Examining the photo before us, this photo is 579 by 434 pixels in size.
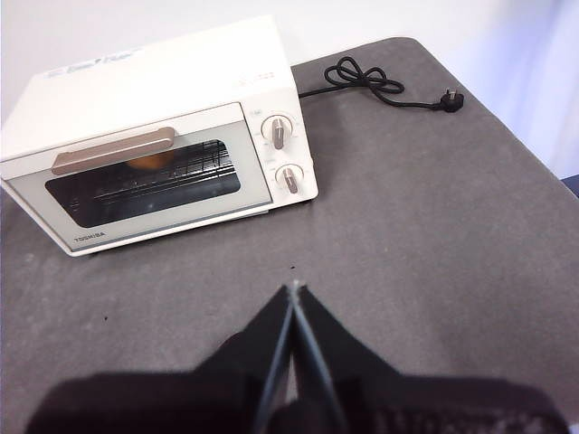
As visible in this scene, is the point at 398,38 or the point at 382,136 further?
the point at 398,38

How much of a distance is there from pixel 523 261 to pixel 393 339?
181 millimetres

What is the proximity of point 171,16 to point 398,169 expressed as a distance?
532 millimetres

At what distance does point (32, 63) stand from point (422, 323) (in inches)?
33.35

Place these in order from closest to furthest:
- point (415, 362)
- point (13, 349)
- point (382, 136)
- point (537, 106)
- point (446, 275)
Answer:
point (415, 362), point (446, 275), point (13, 349), point (382, 136), point (537, 106)

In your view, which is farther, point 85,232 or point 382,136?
point 382,136

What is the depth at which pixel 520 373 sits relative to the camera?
0.39 meters

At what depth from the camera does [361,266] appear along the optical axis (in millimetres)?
512

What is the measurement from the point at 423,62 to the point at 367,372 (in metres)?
0.84

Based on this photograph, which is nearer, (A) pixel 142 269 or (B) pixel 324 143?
(A) pixel 142 269

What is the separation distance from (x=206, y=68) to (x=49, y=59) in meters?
0.48

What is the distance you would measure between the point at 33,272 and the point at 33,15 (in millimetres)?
476

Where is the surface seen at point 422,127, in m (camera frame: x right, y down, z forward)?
(0.209, -0.146, 0.677)

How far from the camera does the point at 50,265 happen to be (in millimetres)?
607

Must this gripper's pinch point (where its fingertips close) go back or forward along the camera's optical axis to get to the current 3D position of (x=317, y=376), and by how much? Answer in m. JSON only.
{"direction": "back", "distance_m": 0.047}

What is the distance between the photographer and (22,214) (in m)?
0.70

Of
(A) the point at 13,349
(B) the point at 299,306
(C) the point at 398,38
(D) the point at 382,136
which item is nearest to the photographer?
(B) the point at 299,306

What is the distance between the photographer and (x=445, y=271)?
48.5 cm

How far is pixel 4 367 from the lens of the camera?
1.639 feet

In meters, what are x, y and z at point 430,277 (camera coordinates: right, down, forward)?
(0.158, 0.073, 0.484)

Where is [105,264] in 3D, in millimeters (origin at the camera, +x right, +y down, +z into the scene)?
(-275, 70, 589)

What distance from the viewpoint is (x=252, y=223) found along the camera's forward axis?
596 millimetres

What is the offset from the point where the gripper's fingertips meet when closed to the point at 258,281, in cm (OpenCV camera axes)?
(-4.9, 5.9, 39.0)

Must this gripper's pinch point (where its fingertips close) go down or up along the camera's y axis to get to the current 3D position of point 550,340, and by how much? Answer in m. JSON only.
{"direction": "down", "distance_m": 0.099}

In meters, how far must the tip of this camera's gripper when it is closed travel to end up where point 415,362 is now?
0.34

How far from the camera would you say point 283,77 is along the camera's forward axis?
456mm

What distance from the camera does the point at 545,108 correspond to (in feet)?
3.81
